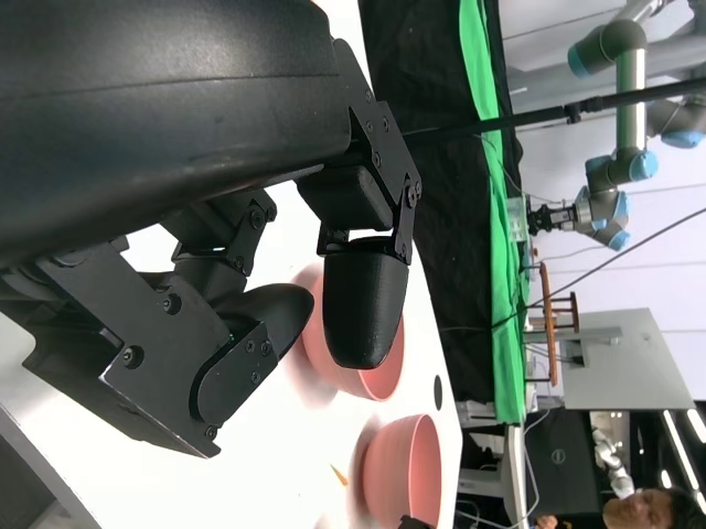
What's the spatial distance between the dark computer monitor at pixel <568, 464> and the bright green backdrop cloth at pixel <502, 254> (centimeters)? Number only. 89.4
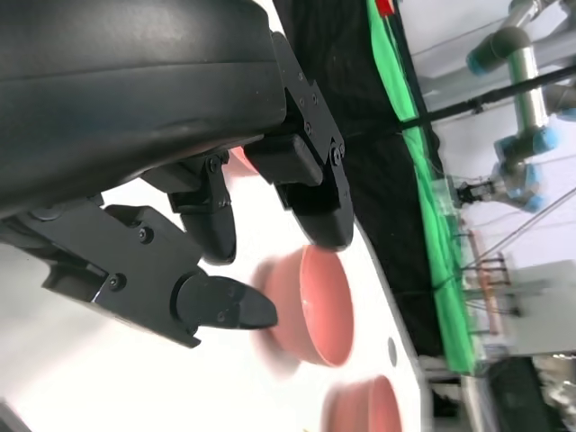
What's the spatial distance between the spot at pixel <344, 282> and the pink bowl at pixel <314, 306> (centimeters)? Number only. 4.3
